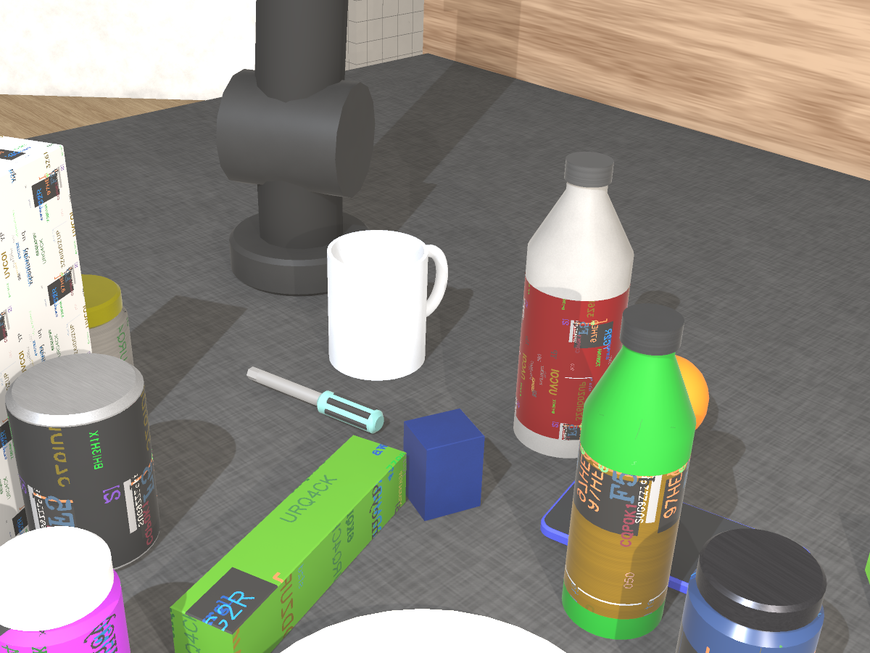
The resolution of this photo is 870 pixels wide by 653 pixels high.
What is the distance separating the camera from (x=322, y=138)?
87.4 cm

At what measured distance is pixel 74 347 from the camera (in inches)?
25.90

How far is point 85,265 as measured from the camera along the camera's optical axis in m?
0.978

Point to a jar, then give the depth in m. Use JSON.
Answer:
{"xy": [753, 596], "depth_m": 0.462}

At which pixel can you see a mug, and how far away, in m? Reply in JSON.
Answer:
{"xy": [380, 302], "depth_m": 0.785}

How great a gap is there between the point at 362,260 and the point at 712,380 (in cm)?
29.0

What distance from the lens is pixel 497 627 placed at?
0.566 m

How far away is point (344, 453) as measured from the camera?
2.173 ft

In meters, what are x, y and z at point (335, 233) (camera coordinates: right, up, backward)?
(-0.089, 0.083, -0.954)

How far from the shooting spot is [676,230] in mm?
1095

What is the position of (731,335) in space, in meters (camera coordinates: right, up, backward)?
(0.249, -0.008, -0.899)

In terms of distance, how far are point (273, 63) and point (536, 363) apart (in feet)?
1.164

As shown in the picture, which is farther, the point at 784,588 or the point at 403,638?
the point at 403,638

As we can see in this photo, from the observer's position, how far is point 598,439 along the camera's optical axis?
0.536 m

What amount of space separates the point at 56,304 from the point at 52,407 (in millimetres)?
86

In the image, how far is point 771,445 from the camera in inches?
29.75

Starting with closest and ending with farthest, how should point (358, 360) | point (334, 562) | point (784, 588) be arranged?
point (784, 588) < point (334, 562) < point (358, 360)

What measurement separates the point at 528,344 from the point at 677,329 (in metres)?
0.207

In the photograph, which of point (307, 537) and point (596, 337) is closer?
point (307, 537)
